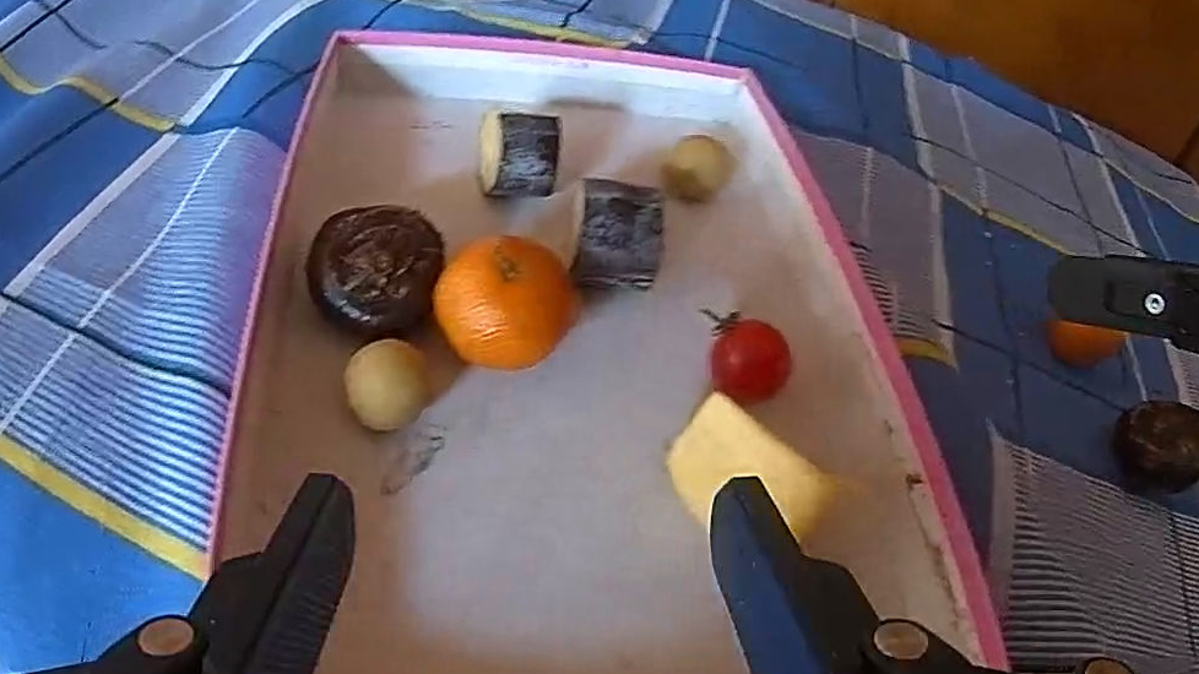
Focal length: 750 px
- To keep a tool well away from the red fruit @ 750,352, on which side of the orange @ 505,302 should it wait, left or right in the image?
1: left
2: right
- 1: left
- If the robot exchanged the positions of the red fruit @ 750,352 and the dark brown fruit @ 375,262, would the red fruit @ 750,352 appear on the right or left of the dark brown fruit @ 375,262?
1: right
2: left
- 2: left
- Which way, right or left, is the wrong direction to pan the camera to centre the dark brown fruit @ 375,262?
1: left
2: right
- 2: right
